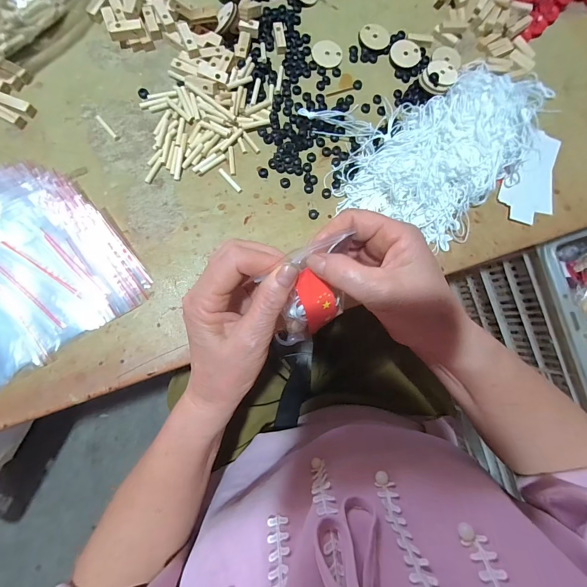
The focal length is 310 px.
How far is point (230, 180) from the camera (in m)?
0.319
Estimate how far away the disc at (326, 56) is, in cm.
35.3
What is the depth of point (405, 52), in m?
0.353
